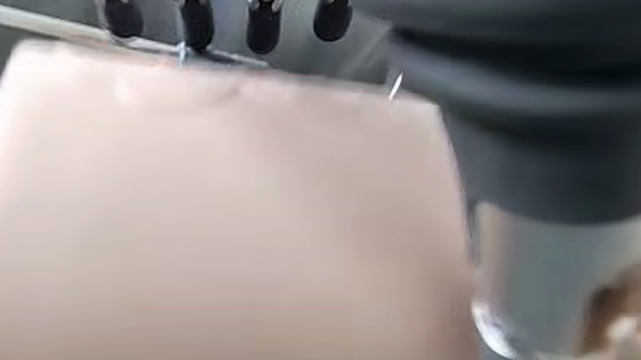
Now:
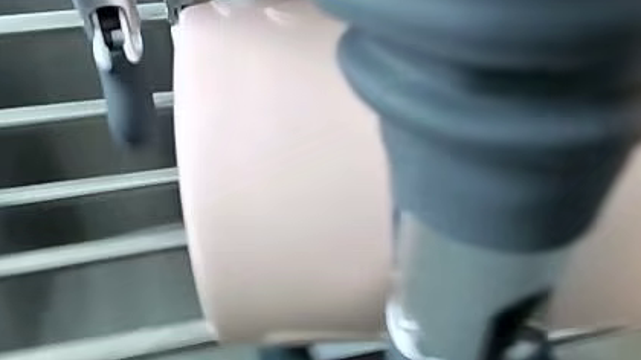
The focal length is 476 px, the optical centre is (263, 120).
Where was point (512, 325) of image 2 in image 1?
on the gripper
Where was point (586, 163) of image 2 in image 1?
on the gripper
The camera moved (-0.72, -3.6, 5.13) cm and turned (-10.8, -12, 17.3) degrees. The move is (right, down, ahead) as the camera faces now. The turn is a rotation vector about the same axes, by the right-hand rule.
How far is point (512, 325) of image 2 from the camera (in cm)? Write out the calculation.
In image 1: it moves with the camera, so can't triangulate
Depth by eye ≈ 7.8 cm
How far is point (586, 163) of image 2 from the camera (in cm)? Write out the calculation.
In image 1: it moves with the camera, so can't triangulate
Depth by eye ≈ 6.1 cm
